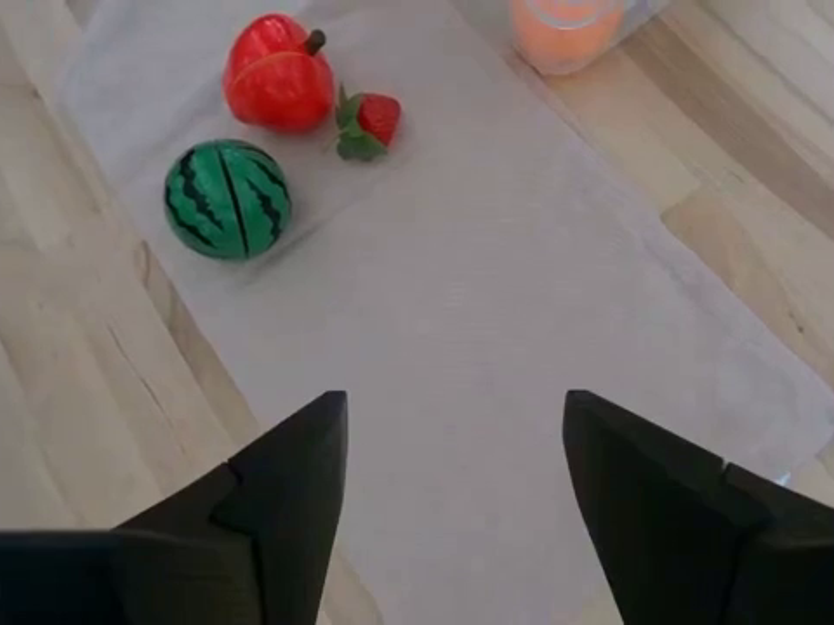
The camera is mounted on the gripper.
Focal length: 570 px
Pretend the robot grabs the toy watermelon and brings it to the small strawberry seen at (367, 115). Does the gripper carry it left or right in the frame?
right
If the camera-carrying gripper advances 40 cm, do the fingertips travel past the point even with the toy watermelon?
yes
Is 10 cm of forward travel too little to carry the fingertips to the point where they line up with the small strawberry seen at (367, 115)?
yes
